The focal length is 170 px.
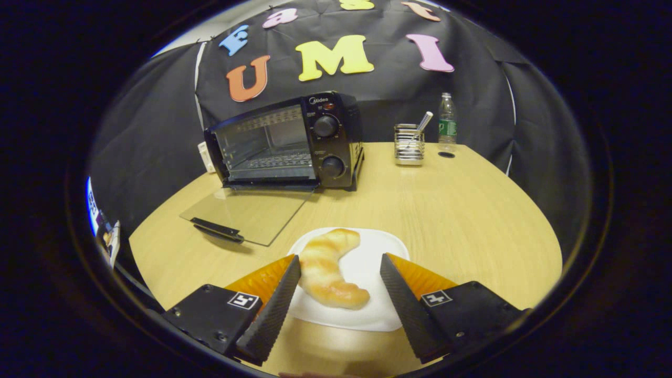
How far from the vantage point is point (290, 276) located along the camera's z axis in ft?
0.356

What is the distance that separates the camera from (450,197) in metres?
0.245

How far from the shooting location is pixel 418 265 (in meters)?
0.109

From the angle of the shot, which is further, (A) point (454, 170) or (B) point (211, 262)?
(A) point (454, 170)

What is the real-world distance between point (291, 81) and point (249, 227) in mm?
739

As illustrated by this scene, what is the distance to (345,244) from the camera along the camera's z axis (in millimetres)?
170

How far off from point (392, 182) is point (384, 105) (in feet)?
1.609

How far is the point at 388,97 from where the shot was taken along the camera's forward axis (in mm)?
577

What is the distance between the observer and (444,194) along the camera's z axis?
25.5 cm

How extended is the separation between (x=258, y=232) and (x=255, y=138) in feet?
1.070

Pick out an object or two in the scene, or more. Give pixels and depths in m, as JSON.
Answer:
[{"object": "plastic bottle", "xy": [447, 126], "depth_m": 0.390}, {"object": "black electric oven", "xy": [286, 141], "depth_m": 0.485}, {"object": "white plate", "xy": [376, 273], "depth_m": 0.148}, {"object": "metal utensil rack", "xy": [409, 145], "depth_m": 0.366}, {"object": "crescent-shaped bread roll", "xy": [328, 268], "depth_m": 0.132}]

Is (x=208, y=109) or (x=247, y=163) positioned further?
(x=208, y=109)

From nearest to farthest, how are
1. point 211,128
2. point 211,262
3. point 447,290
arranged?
1. point 447,290
2. point 211,262
3. point 211,128

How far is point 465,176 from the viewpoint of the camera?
29.8 cm

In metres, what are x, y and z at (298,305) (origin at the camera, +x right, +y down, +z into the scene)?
(-0.035, 0.117, 0.118)

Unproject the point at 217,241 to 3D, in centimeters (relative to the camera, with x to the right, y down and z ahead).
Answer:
(-19.8, 9.1, 21.8)

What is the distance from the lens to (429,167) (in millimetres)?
360

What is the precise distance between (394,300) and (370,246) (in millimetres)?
90
